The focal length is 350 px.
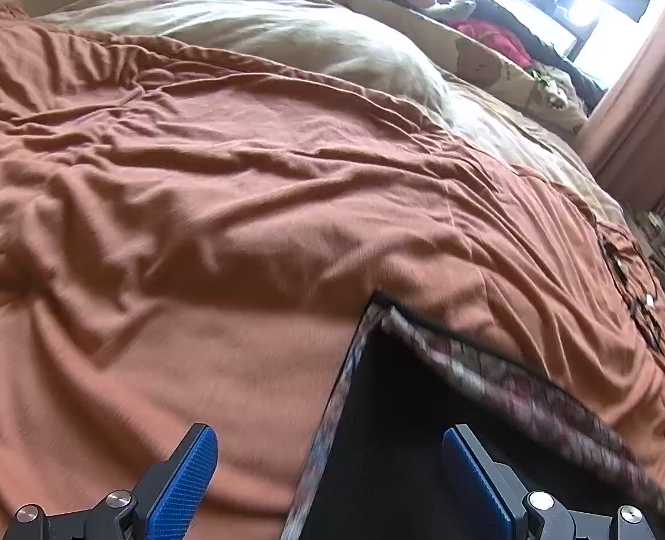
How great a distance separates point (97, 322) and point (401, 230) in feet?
0.774

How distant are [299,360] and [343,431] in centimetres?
5.1

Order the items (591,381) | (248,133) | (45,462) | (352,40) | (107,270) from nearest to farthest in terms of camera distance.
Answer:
(45,462) < (107,270) < (591,381) < (248,133) < (352,40)

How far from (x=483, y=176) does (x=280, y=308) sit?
1.244 feet

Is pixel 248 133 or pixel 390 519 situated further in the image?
pixel 248 133

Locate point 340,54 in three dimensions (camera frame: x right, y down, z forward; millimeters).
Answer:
(13, -364, 500)

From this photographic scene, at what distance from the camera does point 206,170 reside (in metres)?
0.283

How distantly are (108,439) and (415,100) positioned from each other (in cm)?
62.4

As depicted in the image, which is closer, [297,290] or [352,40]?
[297,290]

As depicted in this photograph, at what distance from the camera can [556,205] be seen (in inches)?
20.24

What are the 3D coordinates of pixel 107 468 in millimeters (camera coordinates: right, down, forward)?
(-120, 98, 131)

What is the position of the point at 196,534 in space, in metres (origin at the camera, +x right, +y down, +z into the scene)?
(-0.070, 0.128, 0.126)

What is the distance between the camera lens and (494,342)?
0.252m

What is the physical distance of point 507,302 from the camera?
279mm

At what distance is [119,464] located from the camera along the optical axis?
135 mm

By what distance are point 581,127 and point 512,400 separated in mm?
1489

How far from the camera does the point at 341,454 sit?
0.566 ft

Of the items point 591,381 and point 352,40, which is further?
point 352,40

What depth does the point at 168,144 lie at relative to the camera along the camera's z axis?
287mm

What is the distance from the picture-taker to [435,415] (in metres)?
0.197

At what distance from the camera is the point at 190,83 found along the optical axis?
1.289 feet

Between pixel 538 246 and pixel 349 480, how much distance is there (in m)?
0.375

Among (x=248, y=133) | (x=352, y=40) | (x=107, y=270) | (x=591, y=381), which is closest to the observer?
(x=107, y=270)
